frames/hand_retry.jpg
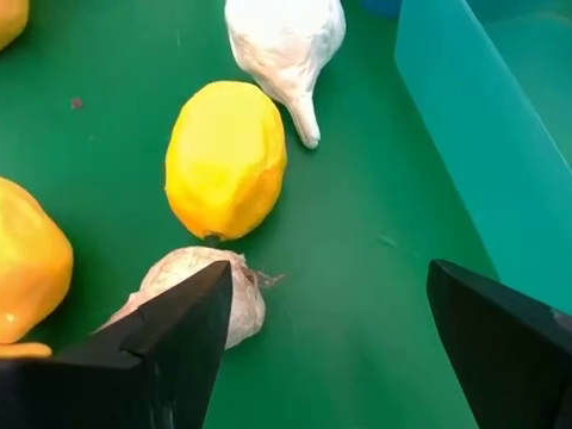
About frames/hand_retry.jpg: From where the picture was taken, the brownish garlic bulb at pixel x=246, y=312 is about 14.1cm away.
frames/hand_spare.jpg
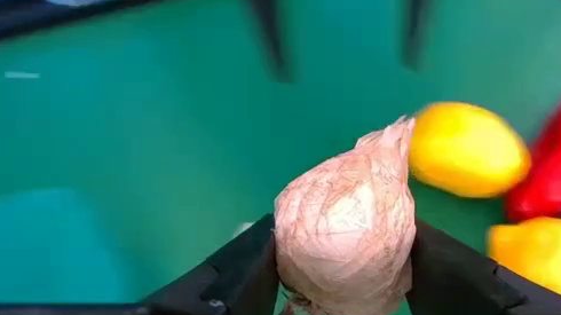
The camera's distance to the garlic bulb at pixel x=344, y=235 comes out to 8.4cm.
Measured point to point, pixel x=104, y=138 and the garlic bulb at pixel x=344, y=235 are 25.1cm apart.
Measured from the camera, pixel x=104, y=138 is 28.6cm away.
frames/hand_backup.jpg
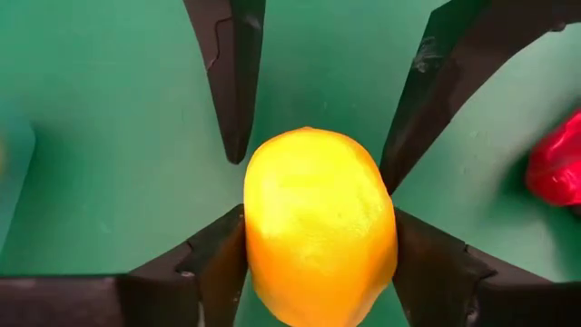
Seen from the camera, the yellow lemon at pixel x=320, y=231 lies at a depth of 7.9cm.
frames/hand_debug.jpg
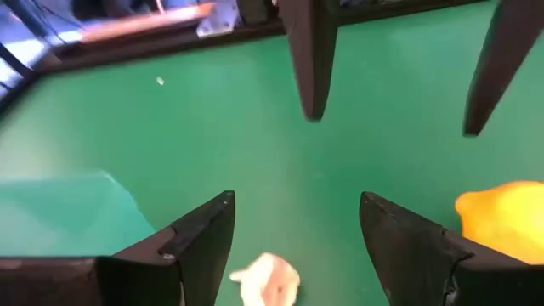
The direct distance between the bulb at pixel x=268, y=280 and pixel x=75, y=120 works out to 31.6cm.
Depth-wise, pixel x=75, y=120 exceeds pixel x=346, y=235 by 16.3cm.
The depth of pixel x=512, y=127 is 18.5cm.
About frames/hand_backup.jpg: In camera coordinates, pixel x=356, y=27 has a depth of 16.9cm.
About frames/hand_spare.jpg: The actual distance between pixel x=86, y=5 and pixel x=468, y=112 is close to 36.4cm.
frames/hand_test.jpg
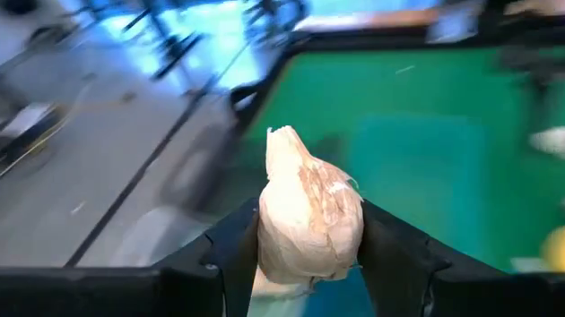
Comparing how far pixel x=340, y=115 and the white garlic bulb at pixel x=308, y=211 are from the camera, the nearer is the white garlic bulb at pixel x=308, y=211.
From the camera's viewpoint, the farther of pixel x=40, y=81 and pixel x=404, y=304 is pixel x=40, y=81.
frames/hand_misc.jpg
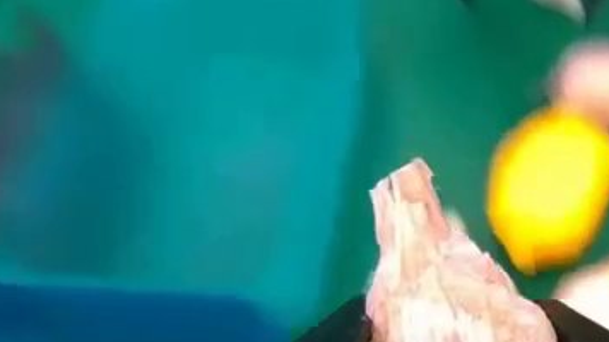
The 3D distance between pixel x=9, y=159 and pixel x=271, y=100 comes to 12.7cm.
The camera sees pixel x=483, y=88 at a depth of 28.1cm.
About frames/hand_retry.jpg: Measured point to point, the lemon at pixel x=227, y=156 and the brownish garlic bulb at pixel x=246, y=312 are 5.9cm apart.
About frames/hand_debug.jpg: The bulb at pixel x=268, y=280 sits 14.6cm from the camera.
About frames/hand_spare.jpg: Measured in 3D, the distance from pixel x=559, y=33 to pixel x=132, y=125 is 35.1cm.
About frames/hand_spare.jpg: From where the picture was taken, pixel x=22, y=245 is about 24.2cm away.
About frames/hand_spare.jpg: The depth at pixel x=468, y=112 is 20.1cm.
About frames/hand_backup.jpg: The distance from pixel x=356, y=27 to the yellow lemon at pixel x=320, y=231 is 13.5cm.
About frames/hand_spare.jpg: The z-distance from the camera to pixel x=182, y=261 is 22.2cm.
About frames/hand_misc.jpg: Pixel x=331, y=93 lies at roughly 30.7cm from the camera.
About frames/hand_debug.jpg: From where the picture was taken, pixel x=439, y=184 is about 17.1cm away.
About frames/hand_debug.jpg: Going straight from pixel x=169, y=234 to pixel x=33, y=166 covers 31.2cm.
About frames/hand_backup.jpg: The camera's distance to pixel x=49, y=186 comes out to 13.0cm.
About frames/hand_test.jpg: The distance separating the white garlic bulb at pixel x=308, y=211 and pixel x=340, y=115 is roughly 39.0cm.
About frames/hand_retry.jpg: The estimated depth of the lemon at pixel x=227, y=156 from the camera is 15.0cm.
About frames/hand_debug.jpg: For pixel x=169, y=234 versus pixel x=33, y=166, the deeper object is pixel x=33, y=166.
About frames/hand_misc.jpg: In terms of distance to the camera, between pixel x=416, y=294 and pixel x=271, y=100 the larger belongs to pixel x=271, y=100.
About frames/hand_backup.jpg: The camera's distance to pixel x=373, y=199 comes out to 8.5cm.
